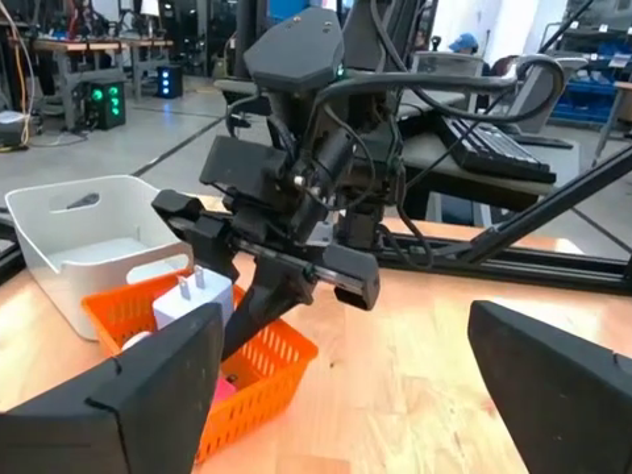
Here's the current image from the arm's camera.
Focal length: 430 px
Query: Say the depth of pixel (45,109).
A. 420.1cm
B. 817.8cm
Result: A
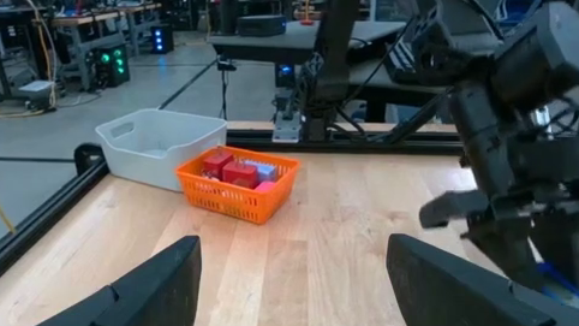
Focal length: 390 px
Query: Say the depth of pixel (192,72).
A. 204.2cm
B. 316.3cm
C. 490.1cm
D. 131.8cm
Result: C
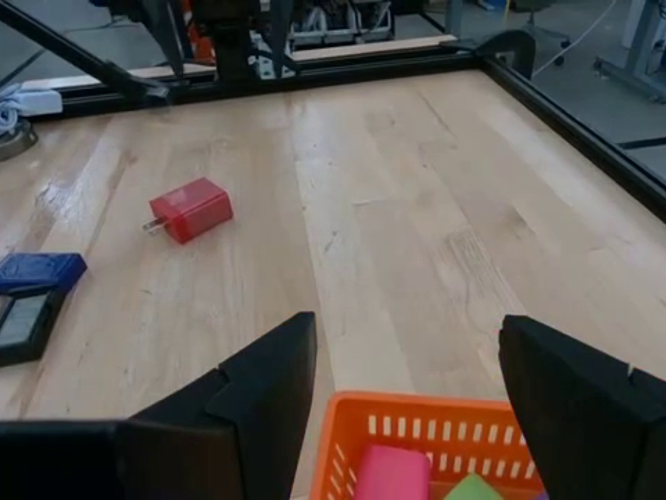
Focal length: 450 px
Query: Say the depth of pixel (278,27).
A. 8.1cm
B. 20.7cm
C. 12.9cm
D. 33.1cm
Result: D
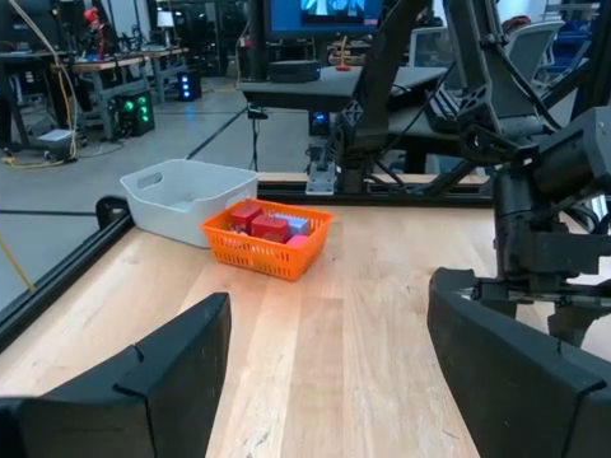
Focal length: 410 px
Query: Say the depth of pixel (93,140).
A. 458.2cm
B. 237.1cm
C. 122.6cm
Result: A
